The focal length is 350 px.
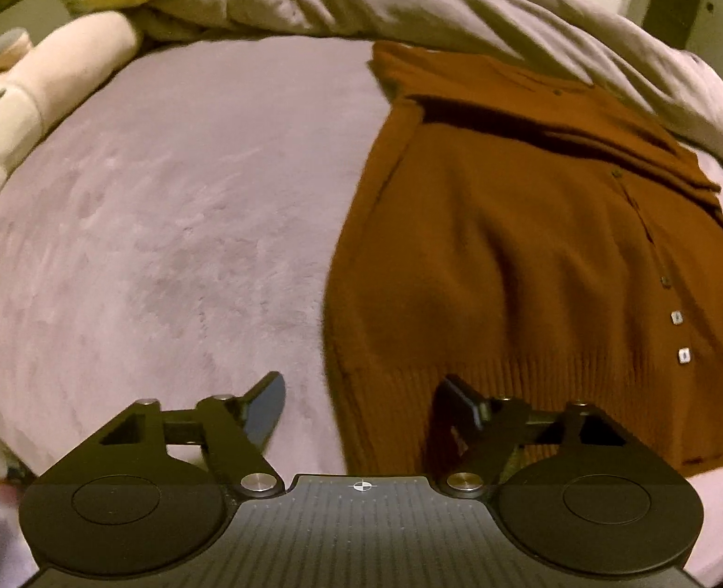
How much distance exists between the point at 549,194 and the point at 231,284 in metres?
0.223

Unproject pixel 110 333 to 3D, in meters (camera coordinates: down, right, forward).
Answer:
(0.024, -0.155, 0.174)

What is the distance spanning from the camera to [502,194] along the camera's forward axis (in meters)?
0.212

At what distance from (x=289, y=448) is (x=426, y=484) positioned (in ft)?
0.368

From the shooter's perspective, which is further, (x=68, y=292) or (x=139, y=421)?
(x=68, y=292)

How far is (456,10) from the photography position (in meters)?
0.370

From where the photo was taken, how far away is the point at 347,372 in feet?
0.543

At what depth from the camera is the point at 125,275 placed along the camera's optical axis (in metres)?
0.194

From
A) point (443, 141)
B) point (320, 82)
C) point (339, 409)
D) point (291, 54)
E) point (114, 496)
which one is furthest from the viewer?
point (291, 54)

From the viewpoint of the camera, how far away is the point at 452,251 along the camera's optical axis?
0.197 metres

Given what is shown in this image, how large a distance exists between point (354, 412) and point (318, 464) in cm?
3.1

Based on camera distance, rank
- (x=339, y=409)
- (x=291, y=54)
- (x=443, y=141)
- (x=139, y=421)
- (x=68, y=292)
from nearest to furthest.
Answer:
(x=139, y=421), (x=339, y=409), (x=68, y=292), (x=443, y=141), (x=291, y=54)

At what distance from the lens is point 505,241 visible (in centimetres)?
19.5

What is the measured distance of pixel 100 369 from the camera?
16.1cm

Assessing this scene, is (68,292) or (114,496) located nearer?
(114,496)

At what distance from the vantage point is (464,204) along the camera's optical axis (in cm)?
21.1

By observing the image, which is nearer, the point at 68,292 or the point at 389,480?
the point at 389,480

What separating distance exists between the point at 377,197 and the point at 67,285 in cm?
23.3

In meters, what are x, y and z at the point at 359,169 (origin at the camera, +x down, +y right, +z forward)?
(-0.093, -0.001, 0.248)

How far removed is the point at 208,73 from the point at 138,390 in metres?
0.408

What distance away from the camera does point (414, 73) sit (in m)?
0.331

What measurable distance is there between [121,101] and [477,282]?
0.486m

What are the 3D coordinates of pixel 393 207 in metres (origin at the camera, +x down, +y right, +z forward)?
(-0.053, 0.020, 0.211)
